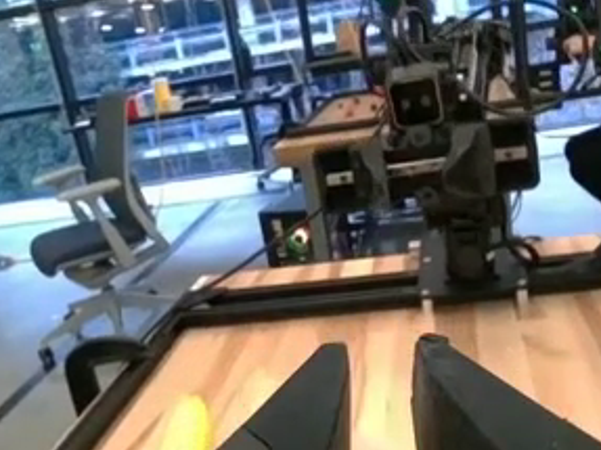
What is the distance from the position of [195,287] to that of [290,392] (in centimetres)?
89.7

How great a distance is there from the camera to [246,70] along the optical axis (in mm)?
4647

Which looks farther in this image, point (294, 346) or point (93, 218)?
point (93, 218)

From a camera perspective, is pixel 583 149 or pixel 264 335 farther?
pixel 583 149

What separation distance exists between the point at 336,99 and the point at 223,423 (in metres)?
2.450

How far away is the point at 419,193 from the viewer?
0.593 meters

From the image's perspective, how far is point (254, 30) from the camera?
4.554 meters

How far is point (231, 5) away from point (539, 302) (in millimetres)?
4154

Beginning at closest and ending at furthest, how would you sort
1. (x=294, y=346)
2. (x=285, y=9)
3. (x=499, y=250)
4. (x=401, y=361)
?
1. (x=401, y=361)
2. (x=294, y=346)
3. (x=499, y=250)
4. (x=285, y=9)

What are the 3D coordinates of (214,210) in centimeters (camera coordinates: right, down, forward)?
(-57.3, -9.4, 458.1)

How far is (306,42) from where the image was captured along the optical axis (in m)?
4.016

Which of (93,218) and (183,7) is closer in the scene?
(93,218)

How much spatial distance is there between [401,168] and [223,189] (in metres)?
4.177

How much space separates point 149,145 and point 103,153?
5.834 ft

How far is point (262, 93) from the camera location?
4365mm

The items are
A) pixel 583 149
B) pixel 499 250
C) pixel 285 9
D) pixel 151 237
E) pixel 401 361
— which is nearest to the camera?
pixel 401 361

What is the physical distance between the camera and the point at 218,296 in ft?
2.987

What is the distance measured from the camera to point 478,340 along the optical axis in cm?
70.1

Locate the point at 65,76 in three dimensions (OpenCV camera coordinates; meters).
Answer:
(-1.635, -1.034, 4.805)

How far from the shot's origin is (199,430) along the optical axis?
46.9 centimetres

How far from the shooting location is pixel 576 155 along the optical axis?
2501 millimetres

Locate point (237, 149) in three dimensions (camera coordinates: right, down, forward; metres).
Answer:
(-0.422, -0.506, 4.640)

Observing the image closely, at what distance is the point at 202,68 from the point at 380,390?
4.291 meters
